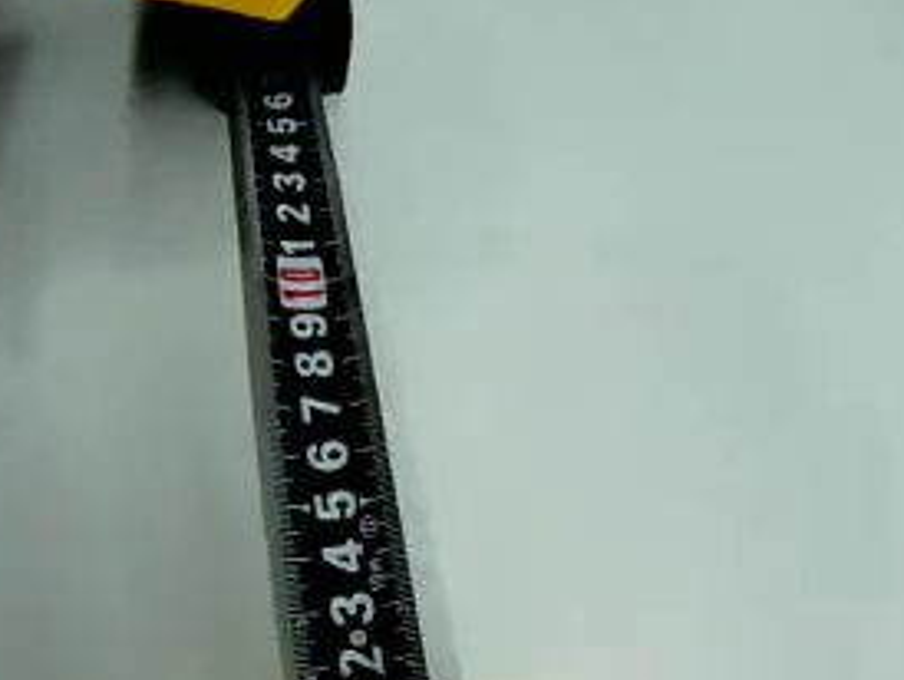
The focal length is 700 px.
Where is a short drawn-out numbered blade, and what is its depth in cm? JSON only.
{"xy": [348, 595], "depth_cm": 11.5}
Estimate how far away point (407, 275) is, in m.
0.16
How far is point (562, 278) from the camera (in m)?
0.16
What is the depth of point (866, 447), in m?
0.14
